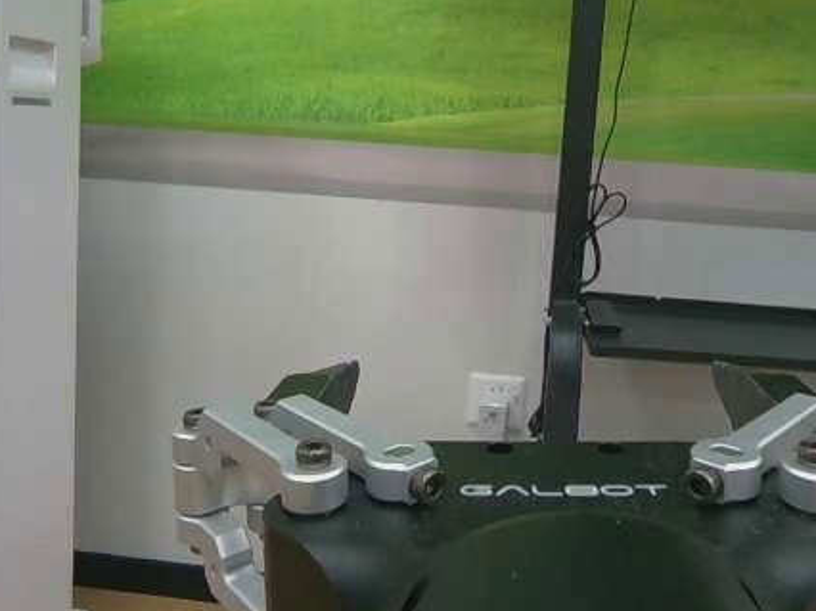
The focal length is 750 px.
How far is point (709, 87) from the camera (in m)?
1.10
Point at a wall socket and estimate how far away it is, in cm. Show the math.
Location: (495, 414)
Edge pixels: (466, 407), (523, 407)
Size in the image = 523 - 466 = 57 px
True size ~ 8.9 cm
Distance = focal length * true size / size in the image = 750 * 8.9 / 57 = 117.1 cm
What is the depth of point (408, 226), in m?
1.15
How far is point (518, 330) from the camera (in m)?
1.16
